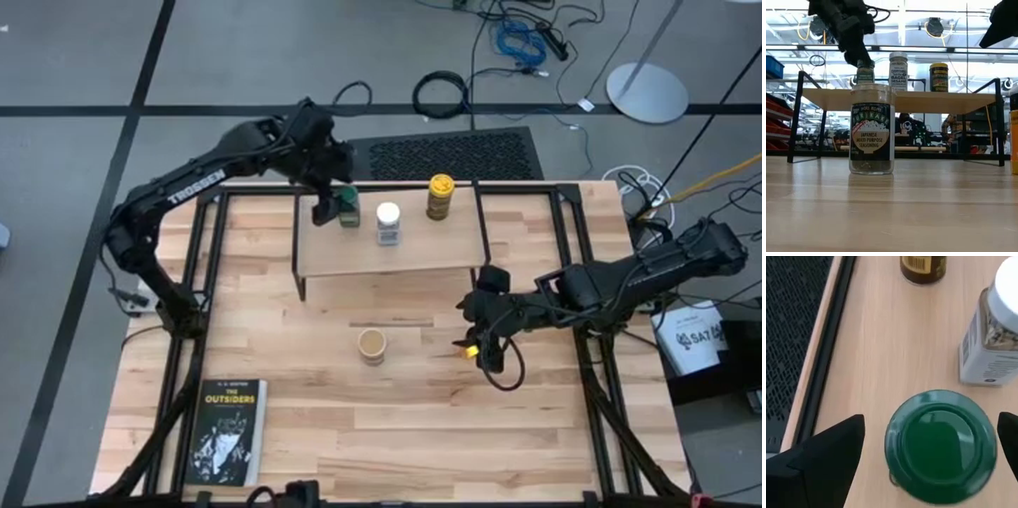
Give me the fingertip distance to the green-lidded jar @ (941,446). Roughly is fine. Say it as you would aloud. Two centimetres.
